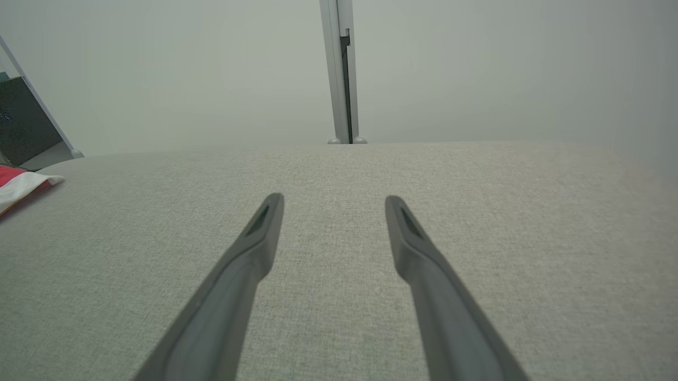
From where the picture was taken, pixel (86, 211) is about 12.2 inches away.
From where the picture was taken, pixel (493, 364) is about 2.0 inches away.
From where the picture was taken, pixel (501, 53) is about 21.1 inches away.
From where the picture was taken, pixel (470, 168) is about 12.1 inches away.
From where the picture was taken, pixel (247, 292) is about 2.8 inches away.
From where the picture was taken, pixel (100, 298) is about 8.0 inches away.
